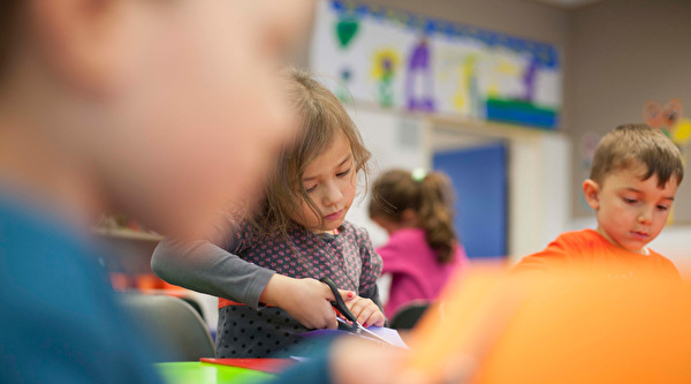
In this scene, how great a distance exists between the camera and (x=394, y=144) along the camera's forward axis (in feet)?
15.8

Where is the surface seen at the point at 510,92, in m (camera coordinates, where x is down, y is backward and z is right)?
(-0.78, -5.40, 1.30)

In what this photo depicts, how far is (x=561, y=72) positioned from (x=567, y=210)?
116 cm

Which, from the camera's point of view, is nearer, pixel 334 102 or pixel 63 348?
pixel 63 348

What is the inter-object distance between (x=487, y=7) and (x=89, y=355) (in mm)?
5438

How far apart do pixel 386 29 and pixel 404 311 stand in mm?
3409

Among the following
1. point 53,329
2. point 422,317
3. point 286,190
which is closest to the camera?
point 53,329

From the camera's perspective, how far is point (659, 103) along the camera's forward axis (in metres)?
5.05

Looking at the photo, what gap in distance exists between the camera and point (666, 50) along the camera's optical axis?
199 inches

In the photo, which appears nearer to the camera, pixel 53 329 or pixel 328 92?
pixel 53 329

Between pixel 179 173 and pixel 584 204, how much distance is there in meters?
5.53

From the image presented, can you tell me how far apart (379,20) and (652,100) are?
213 centimetres

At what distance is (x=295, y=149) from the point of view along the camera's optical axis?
1003mm

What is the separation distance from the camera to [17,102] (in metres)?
0.32

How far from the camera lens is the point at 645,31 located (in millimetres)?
5211

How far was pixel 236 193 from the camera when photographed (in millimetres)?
370

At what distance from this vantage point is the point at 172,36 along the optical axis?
1.10ft

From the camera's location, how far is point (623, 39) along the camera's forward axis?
17.6ft

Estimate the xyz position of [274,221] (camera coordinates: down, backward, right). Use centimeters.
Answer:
(5, -103, -11)

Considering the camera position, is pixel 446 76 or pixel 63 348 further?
pixel 446 76

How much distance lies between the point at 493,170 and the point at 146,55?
23.9 ft

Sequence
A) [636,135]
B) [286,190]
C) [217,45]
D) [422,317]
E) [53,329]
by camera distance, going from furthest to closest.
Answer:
[422,317] > [636,135] > [286,190] > [217,45] > [53,329]

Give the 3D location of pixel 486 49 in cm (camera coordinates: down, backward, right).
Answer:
(-111, -532, 110)
